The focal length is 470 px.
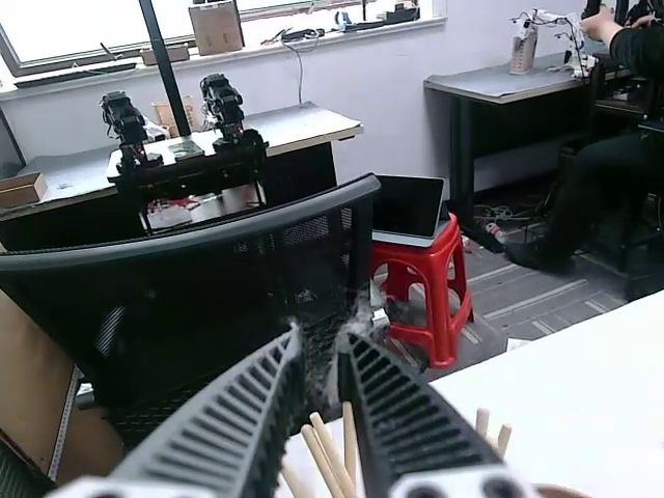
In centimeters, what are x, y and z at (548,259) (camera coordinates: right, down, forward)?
(84.8, 3.7, 185.5)

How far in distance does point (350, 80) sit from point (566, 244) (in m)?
1.09

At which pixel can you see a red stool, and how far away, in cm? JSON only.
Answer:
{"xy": [425, 280], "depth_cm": 139.1}

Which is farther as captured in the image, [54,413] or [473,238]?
[473,238]

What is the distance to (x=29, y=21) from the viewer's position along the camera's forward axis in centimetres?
159.9

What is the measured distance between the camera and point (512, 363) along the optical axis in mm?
510

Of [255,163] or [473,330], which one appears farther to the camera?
[473,330]

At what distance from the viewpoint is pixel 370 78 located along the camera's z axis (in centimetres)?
201.6

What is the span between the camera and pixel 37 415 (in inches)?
39.77

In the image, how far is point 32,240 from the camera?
127.1 centimetres

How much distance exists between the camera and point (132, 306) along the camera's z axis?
1.765 ft

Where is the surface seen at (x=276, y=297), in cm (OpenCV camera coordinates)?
(-7.6, 6.3, 62.6)

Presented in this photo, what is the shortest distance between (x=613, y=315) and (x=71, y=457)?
1.11 m

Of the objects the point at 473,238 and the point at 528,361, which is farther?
the point at 473,238

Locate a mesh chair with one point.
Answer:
(208, 289)

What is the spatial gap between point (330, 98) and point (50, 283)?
1.66m

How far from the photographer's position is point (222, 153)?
1.06m

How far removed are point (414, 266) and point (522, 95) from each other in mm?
870

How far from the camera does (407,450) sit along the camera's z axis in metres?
0.09
